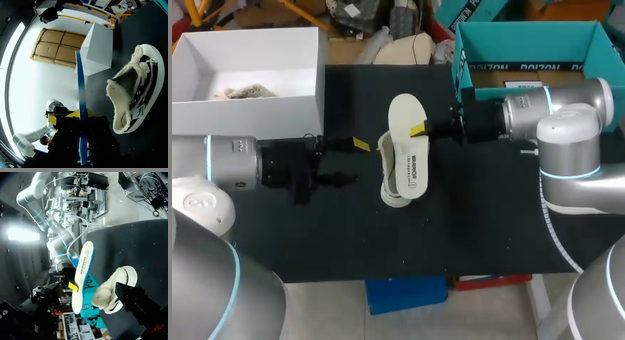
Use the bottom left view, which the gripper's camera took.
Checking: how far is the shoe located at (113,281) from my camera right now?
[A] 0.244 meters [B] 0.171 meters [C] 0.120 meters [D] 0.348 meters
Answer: A
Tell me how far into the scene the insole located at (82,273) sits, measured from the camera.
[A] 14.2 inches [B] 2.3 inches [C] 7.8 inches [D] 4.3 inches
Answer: C
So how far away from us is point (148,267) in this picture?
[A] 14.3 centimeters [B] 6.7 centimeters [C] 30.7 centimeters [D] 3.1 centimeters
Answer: A
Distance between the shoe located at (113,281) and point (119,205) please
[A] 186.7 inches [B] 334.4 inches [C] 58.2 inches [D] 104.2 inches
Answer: C
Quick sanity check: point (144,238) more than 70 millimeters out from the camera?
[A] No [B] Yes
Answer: B
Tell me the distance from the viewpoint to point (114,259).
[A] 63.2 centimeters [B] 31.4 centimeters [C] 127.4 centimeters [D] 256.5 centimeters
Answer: B
